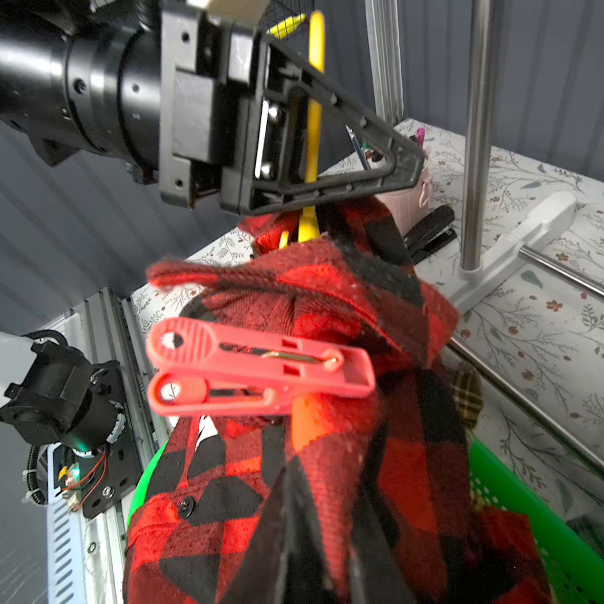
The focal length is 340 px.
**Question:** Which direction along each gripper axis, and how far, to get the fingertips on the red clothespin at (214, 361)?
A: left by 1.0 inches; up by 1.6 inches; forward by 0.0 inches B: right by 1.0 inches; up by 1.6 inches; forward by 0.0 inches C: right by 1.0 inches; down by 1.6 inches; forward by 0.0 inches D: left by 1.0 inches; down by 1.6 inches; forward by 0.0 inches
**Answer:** A

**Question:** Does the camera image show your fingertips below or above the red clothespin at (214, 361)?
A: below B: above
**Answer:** A

